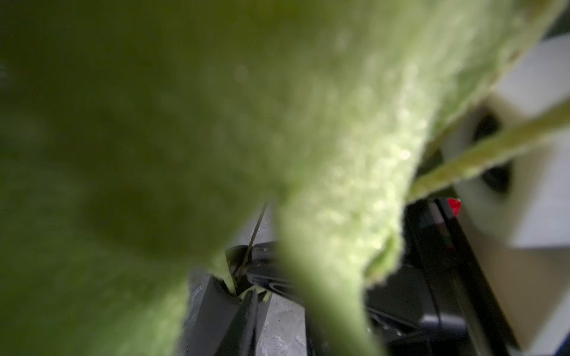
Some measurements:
Does the camera see the surface at (220, 336) from a shorter distance than the surface at (251, 292)? True or false? -> False
Is the surface at (450, 247) nearer than 0.06m to the camera or not? True or false? -> False
Is the surface at (452, 251) more than 0.2m from where the picture was taken? True or false? -> False
Give me the range from the camera to the surface at (296, 312). In meters, please. Digits only. -> 0.415
How far does the camera sit from the surface at (312, 341) in meters? Digits only. -> 0.080
Estimate the distance from the camera to the surface at (482, 286). In meters, please. Digits only. -> 0.074
Measure the straight-line distance from the surface at (452, 251) to the surface at (296, 312). In meters, please. Digits only. -> 0.403
